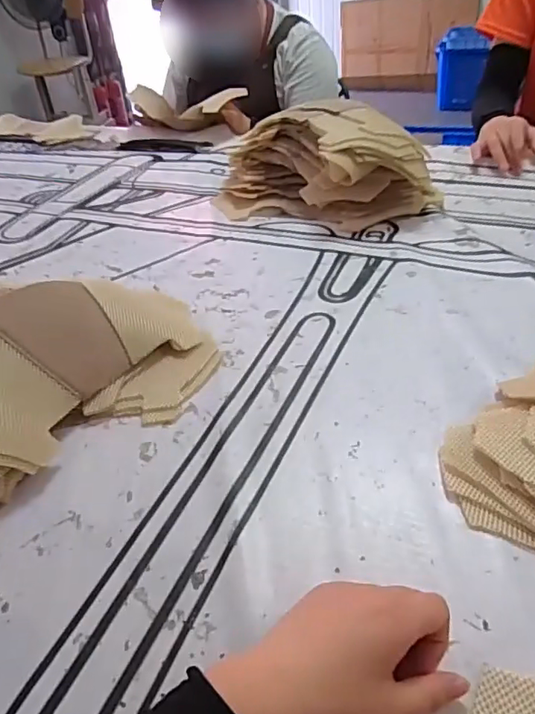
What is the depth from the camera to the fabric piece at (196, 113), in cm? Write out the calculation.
Opposite edges: (129, 93), (245, 96)
True span across the view ~ 26.3 cm
Span in pixels = sqrt((245 - 129)**2 + (96 - 93)**2) = 116 px
Focal length ~ 540 px
Depth = focal length * true span / span in pixels = 540 * 26.3 / 116 = 122.4 cm
